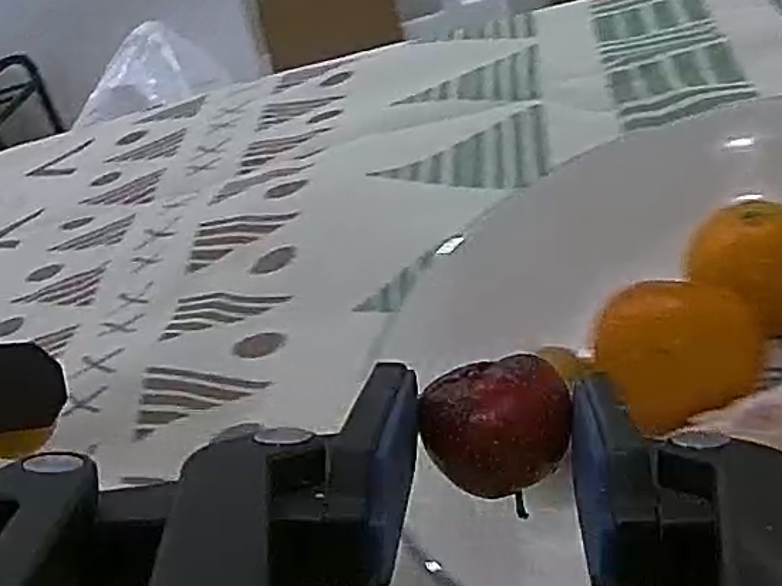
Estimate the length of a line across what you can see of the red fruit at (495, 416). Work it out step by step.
True size ≈ 1.7 cm
Edges: (483, 361), (512, 493)
Size in the image = √((512 - 483)² + (493 - 361)²) = 135 px
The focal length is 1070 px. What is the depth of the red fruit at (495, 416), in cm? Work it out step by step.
Depth = focal length · true size / size in the image = 1070 · 1.7 / 135 = 13.5 cm
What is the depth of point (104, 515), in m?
0.084
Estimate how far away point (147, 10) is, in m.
1.877
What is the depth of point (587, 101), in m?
0.442
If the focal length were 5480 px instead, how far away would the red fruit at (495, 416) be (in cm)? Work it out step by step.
Depth = focal length · true size / size in the image = 5480 · 1.7 / 135 = 69.0 cm
